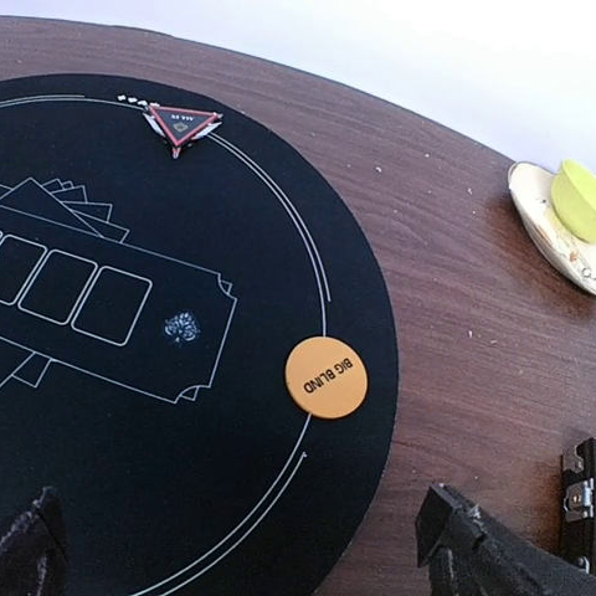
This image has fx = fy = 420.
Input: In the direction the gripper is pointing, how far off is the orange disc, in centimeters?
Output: 13.0 cm
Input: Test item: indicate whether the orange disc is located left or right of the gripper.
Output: Right
